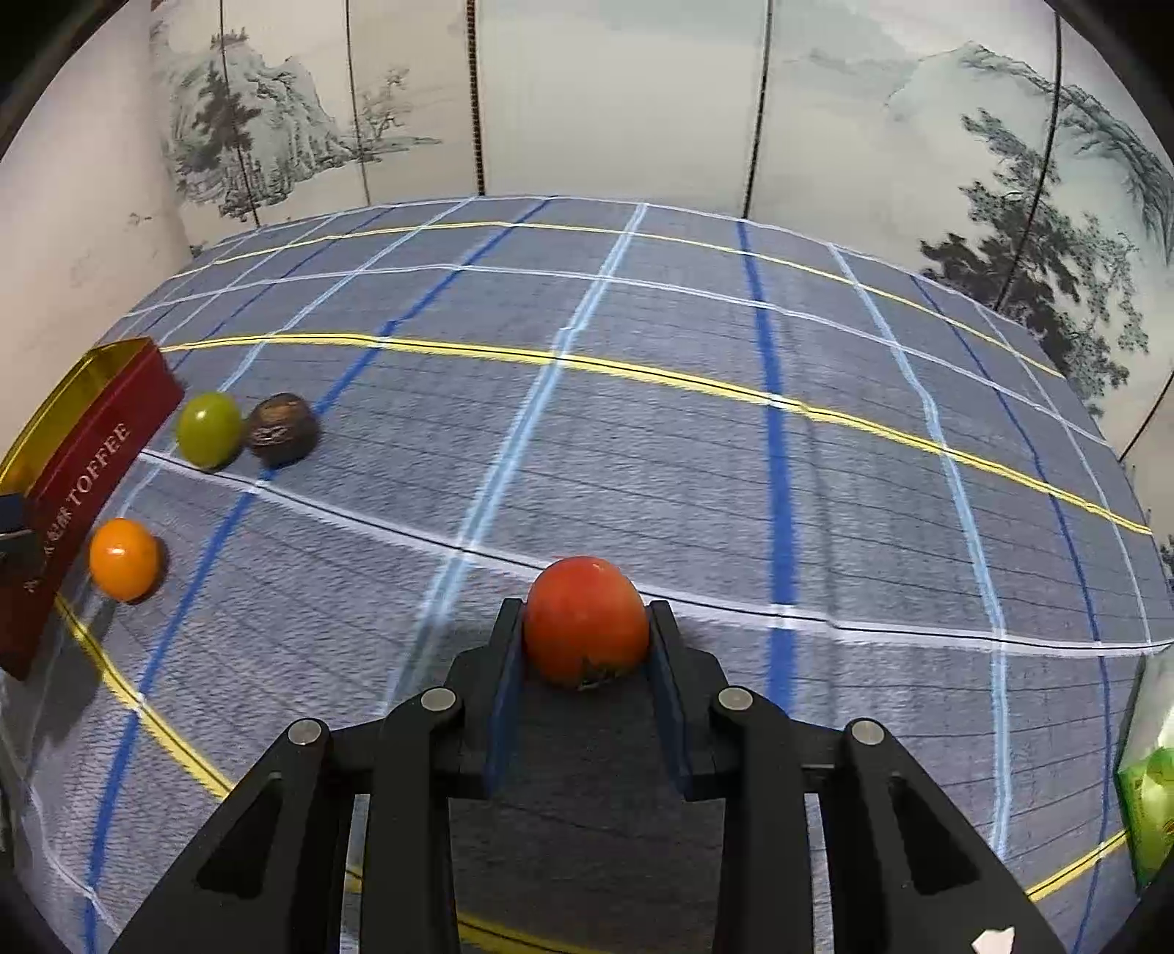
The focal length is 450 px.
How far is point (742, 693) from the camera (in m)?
0.076
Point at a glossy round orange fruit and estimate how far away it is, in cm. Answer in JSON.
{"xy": [585, 624], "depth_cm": 9.9}
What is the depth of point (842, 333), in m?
0.245
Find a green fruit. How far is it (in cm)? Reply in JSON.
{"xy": [210, 432], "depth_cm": 15.1}
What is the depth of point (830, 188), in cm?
53.3
